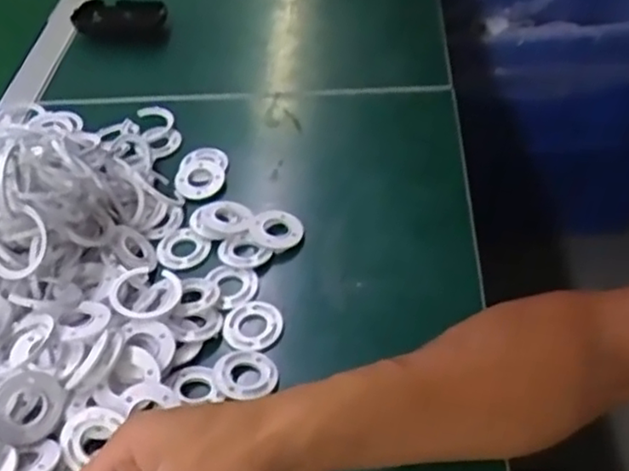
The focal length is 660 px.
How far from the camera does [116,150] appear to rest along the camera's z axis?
0.648 meters

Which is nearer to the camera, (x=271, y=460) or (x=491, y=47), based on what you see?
(x=271, y=460)

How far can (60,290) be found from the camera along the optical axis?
0.490 metres

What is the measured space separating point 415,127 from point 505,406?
0.341 metres

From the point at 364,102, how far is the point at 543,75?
27.28 inches

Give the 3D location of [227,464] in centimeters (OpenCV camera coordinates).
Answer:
(-4.3, 11.4, 33.3)

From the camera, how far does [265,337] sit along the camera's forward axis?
491mm

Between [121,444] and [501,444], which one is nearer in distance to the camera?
[121,444]

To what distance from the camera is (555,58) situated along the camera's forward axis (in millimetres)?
1212

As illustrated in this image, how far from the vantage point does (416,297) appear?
0.494m

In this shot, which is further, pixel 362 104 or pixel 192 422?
pixel 362 104

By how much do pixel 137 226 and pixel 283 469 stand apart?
0.976 feet

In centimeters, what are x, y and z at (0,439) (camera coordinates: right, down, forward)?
(-18.5, 12.1, 40.2)

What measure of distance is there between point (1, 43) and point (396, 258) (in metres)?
1.408

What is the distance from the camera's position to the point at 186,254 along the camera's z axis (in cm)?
57.2

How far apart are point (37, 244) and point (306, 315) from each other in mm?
195

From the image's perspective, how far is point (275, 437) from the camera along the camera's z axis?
1.107ft

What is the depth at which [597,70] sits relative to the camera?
4.004ft

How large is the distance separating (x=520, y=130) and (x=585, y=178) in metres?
0.172

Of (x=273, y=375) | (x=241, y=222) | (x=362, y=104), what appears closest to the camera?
(x=273, y=375)

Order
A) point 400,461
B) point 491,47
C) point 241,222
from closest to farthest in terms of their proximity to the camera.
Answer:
point 400,461
point 241,222
point 491,47

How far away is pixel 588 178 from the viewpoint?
4.344 feet

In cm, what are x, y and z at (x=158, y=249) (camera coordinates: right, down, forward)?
(-13.1, 1.2, 56.8)
